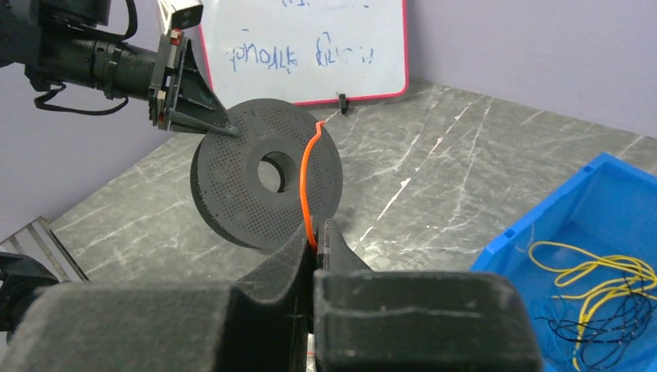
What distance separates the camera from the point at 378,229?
0.501 m

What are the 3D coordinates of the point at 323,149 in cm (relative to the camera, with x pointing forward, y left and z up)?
(47.5, 1.6, 4.9)

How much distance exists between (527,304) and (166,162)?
668 millimetres

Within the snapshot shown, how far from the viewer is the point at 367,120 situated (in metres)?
0.676

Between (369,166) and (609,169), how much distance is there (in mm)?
329

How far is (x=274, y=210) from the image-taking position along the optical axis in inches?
16.79

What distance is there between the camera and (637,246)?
40.1cm

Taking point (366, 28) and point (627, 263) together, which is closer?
point (627, 263)

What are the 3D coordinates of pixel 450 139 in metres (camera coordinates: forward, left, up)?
(0.604, -0.209, 0.080)

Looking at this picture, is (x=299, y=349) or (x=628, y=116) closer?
(x=299, y=349)

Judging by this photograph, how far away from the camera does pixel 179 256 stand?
52.1cm

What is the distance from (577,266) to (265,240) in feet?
1.256

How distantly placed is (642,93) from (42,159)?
39.57 inches

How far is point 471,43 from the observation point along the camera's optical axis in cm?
63.2

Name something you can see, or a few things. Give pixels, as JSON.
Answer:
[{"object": "spool", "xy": [267, 182]}, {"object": "orange-red cable", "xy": [303, 175]}]

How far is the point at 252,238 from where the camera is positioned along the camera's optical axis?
1.336ft

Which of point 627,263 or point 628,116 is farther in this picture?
point 628,116

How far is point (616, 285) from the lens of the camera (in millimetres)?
388
